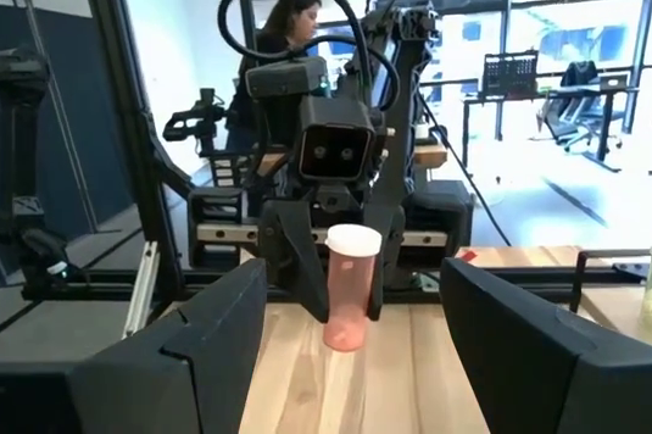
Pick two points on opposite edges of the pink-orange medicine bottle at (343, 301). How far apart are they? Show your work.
Physical span ≈ 6.4 cm
Edges: (335, 349), (356, 224)
Span in the image = √((356 - 335)² + (349 - 224)²) = 127 px
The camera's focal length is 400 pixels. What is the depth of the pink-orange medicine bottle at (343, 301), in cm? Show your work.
Depth = focal length · physical span / span in the image = 400 · 6.4 / 127 = 20.2 cm
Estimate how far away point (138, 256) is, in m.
2.859
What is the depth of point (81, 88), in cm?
321.9
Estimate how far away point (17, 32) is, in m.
2.667
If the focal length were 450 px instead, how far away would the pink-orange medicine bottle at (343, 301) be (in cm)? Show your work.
Depth = focal length · physical span / span in the image = 450 · 6.4 / 127 = 22.7 cm
